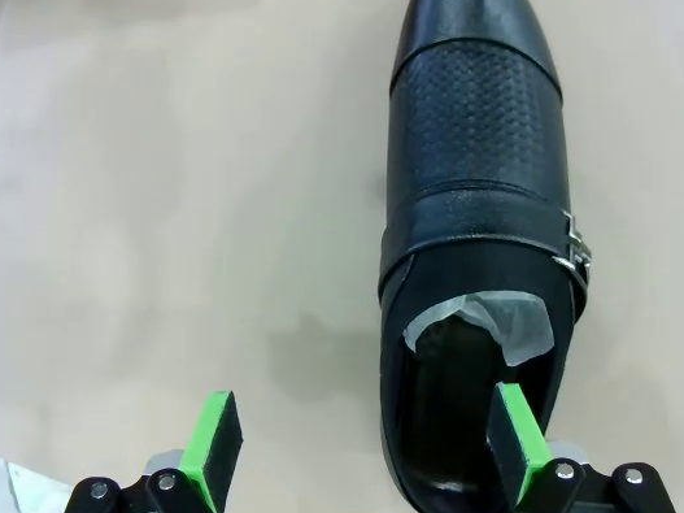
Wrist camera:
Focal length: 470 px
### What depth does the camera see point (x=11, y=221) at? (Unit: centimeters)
approx. 28.1 cm

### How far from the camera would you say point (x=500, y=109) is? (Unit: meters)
approx. 0.175 m

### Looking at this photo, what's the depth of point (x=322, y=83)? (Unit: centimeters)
approx. 24.2 cm

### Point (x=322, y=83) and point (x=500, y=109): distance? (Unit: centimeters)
approx. 10.5 cm

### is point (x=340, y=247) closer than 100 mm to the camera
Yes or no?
no

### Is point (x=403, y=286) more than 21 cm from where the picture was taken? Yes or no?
no

